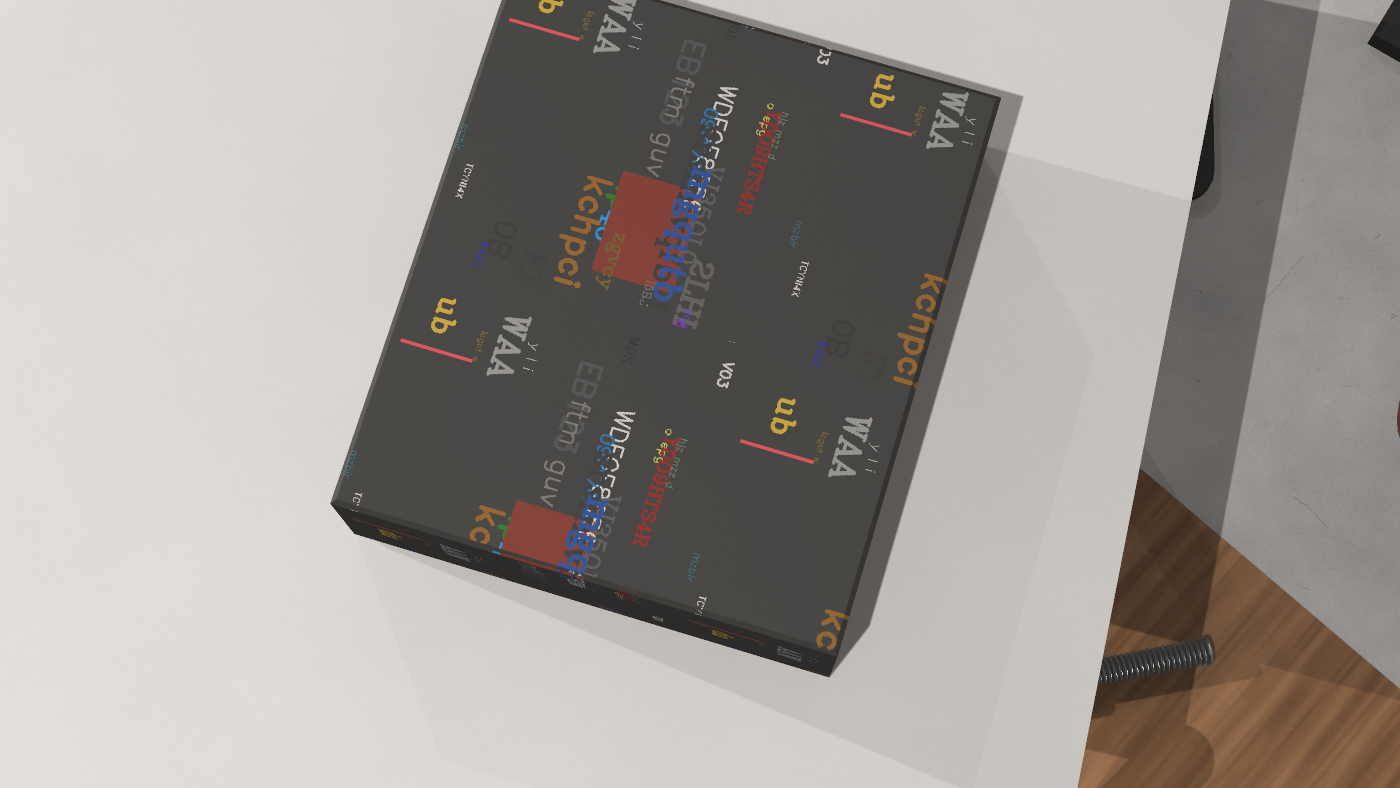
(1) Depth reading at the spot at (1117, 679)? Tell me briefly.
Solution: The depth of the spot at (1117, 679) is 0.896 m.
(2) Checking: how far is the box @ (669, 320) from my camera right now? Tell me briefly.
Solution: The box @ (669, 320) is at a depth of 0.392 m.
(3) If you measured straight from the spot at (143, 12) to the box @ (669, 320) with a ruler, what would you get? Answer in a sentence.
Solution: The 3D distance between the spot at (143, 12) and the box @ (669, 320) comes to 0.111 m.
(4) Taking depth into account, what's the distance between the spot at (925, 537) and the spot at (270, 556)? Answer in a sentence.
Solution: The real-world distance between the spot at (925, 537) and the spot at (270, 556) is approximately 0.105 m.
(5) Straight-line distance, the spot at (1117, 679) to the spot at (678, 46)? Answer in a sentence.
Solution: The estimated distance from the spot at (678, 46) to the spot at (1117, 679) is 0.537 m.
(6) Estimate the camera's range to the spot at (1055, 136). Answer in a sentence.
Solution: From where the picture was taken, the spot at (1055, 136) is about 0.429 m away.
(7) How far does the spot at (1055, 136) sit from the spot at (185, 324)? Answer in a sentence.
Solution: The segment joining the spot at (185, 324) and the spot at (1055, 136) has a length of 0.146 m.
